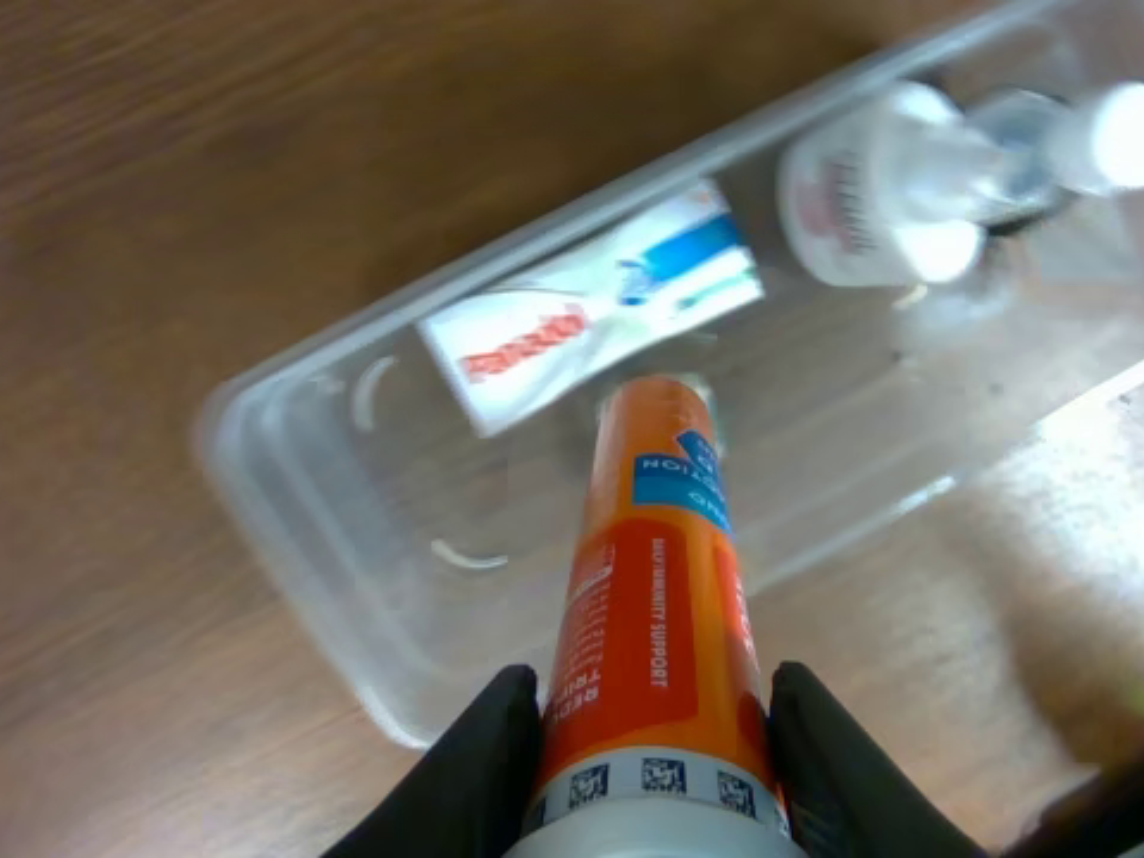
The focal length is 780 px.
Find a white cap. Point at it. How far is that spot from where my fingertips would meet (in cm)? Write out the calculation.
Where the fingertips would meet: at (654, 704), depth ~ 9.5 cm
White cap: at (1118, 139), depth ~ 22.6 cm
Ahead = object depth - fingertip depth = 22.6 - 9.5 = 13.1 cm
Right of the fingertips ~ 13.6 cm
Down from the fingertips ~ -12.0 cm
Total distance = sqrt(ahead**2 + right**2 + down**2) = sqrt(13.1**2 + 13.6**2 + (-12.0)**2) = 22.4 cm
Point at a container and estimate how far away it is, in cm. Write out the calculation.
Pixel: (408, 520)
Edges: (648, 164), (840, 548)
Size in the image = sqrt((840 - 648)**2 + (548 - 164)**2) = 429 px
Real size ~ 19.5 cm
Distance = focal length * real size / size in the image = 780 * 19.5 / 429 = 35.5 cm
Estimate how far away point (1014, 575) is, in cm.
39.0
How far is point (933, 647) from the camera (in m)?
0.391
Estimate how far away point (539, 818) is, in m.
0.073
